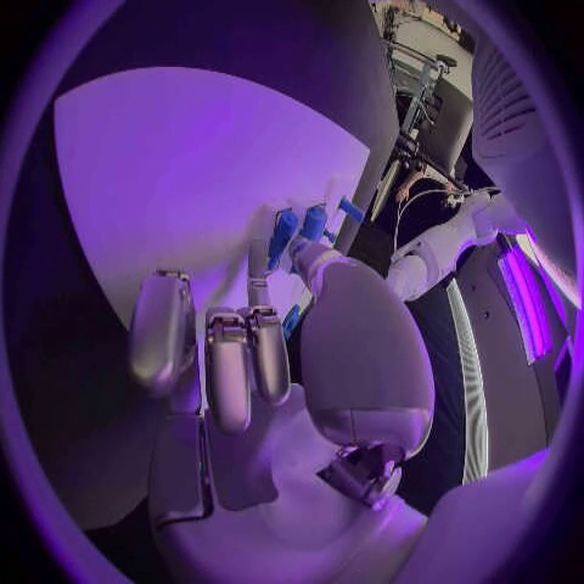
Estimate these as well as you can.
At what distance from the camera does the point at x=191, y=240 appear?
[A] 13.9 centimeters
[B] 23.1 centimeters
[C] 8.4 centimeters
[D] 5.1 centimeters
[C]
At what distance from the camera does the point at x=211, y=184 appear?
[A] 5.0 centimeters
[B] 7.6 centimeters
[B]
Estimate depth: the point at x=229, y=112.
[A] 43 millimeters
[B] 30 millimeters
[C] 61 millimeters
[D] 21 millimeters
[C]
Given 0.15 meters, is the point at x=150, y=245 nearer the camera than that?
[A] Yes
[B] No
[A]
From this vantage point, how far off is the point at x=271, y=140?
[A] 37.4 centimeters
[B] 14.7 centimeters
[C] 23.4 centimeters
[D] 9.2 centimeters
[D]
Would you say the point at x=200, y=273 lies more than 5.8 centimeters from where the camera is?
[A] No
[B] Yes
[B]
